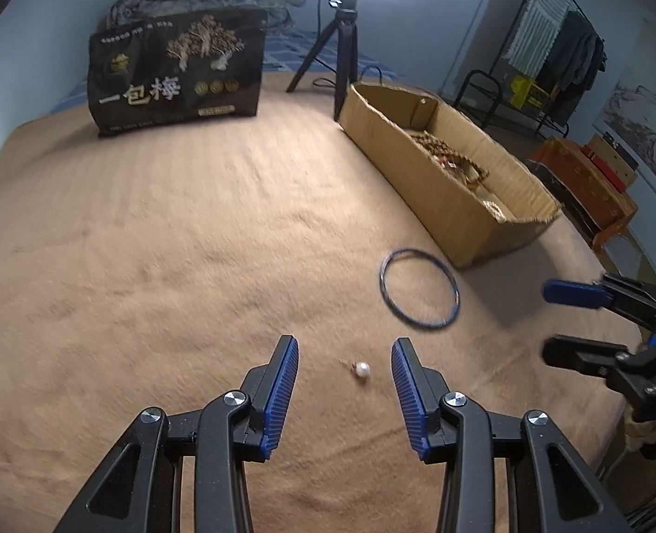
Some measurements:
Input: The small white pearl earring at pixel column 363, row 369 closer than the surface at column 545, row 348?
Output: no
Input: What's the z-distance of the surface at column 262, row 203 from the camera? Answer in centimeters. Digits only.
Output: 23.4
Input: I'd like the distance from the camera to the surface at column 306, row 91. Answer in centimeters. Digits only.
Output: 43.4
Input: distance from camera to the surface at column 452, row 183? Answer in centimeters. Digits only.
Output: 20.1
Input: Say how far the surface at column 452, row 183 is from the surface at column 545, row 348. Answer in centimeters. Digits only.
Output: 14.0
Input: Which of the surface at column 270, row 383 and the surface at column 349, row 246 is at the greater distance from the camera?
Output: surface at column 349, row 246
